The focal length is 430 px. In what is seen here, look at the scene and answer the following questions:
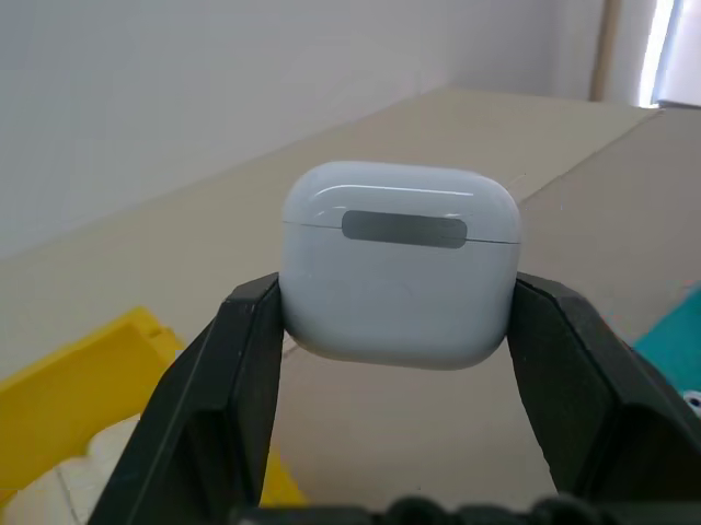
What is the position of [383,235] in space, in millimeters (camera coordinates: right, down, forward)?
(7, -6, 85)

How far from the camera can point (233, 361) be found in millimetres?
65

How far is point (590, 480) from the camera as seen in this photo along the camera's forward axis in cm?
6.6

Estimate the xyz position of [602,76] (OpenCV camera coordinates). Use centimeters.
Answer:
(65.3, -48.8, 108.8)

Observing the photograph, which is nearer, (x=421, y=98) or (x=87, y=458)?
(x=87, y=458)

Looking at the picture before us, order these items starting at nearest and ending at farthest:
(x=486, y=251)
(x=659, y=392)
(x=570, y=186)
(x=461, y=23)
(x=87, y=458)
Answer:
(x=659, y=392) → (x=486, y=251) → (x=87, y=458) → (x=570, y=186) → (x=461, y=23)

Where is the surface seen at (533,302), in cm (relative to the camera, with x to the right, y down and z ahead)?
(3.6, 0.8, 8.5)

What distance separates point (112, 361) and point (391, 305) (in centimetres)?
20.0

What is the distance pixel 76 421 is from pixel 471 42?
923 mm

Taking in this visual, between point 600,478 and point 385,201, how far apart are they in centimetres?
5.9

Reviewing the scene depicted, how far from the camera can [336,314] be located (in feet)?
0.290

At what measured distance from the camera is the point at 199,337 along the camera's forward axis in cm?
7.2

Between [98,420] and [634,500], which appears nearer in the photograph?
[634,500]

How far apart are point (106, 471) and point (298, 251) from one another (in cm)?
19.2

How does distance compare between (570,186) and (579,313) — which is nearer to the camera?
(579,313)

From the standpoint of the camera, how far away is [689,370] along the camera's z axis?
243mm

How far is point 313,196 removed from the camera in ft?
0.283

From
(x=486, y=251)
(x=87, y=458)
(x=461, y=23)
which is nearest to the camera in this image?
(x=486, y=251)

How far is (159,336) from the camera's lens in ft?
0.719

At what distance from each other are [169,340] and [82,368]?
0.050m

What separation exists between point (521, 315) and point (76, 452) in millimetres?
243

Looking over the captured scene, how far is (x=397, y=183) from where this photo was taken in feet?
0.279

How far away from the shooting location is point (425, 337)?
0.288ft
